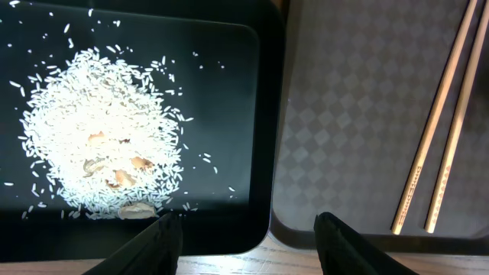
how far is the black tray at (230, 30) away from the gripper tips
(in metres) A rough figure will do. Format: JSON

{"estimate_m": 0.16}

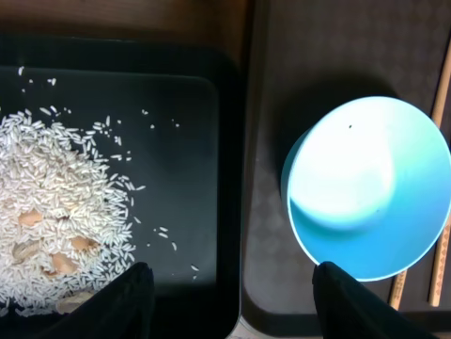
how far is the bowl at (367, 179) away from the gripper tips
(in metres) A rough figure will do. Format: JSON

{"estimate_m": 0.19}

